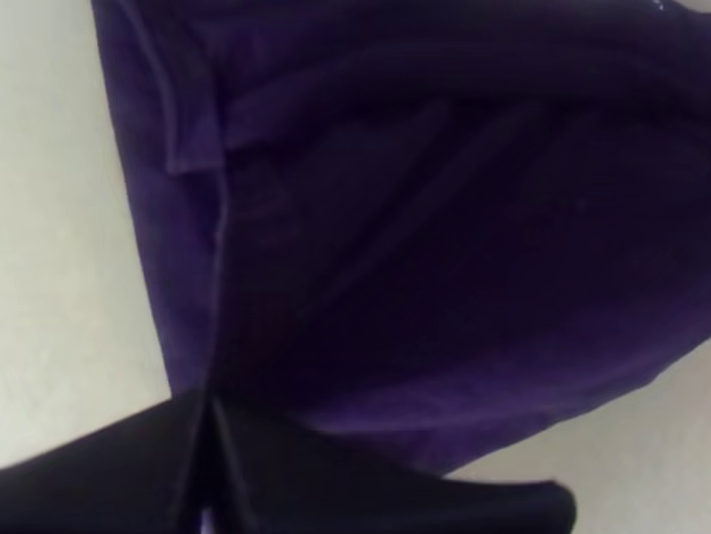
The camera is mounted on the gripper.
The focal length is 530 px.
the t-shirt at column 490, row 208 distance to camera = 27.4 cm.
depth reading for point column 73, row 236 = 19.7 cm.
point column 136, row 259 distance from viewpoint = 20.5 cm.
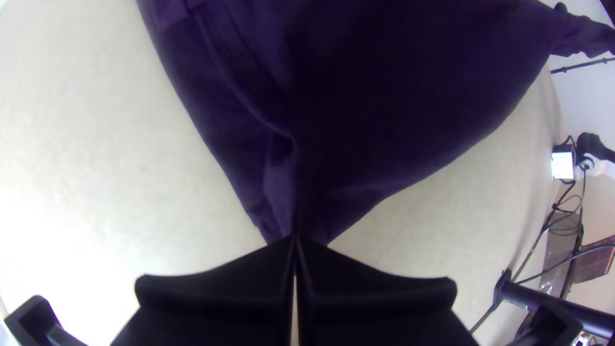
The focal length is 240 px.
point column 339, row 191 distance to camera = 14.9 cm.
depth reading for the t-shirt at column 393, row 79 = 17.1 cm.
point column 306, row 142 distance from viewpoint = 14.6 cm.
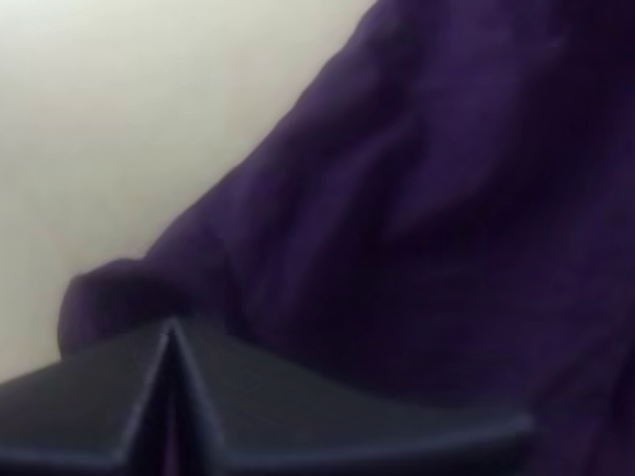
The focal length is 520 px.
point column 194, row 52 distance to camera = 18.6 cm.
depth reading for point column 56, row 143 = 17.5 cm.
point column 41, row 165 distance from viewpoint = 17.3 cm.
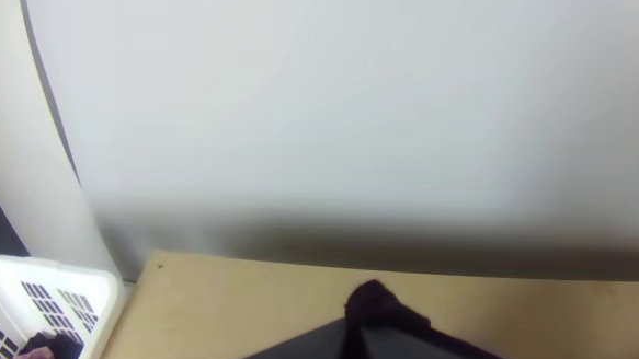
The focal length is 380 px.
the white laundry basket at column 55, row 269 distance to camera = 46.1 cm.
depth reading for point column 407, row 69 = 48.1 cm.
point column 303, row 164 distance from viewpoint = 60.7 cm.
